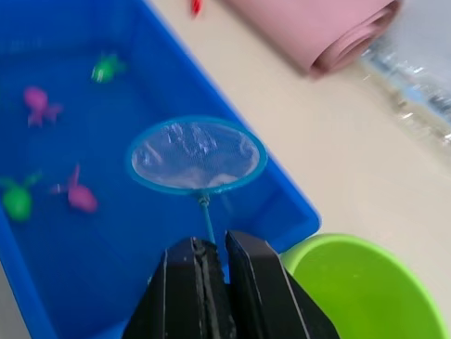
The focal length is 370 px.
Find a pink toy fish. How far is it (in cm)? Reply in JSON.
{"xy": [82, 199], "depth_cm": 26.9}
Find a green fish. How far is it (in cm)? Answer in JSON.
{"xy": [110, 66], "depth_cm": 35.7}
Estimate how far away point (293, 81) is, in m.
0.49
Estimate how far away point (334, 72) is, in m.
0.52
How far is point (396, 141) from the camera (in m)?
0.49
